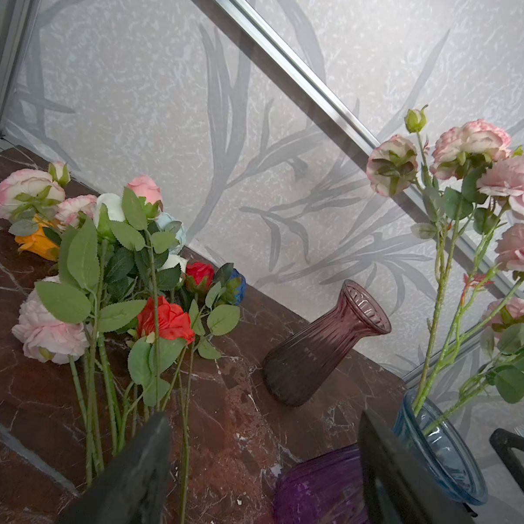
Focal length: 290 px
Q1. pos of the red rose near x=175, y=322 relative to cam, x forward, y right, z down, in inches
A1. [15.1, -4.5, 3.0]

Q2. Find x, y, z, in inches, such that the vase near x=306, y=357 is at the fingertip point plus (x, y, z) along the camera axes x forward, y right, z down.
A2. [15.0, 2.8, 3.7]

